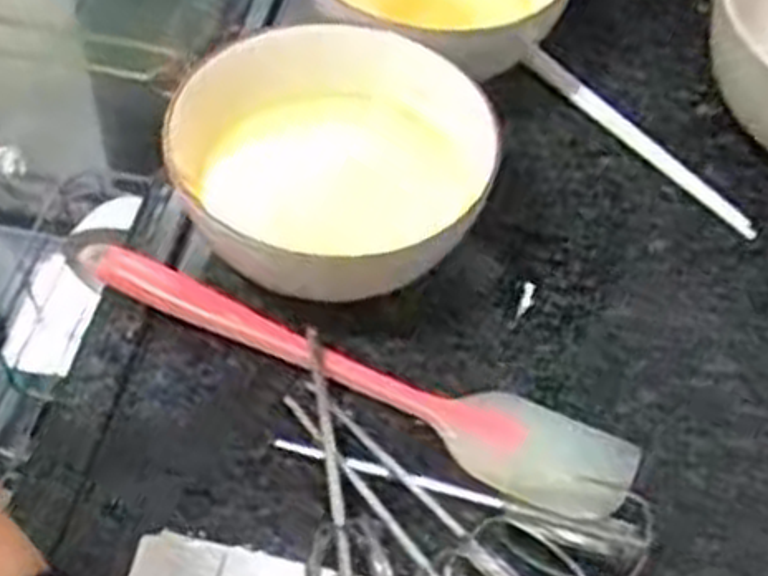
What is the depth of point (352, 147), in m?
0.542
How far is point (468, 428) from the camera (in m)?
0.538
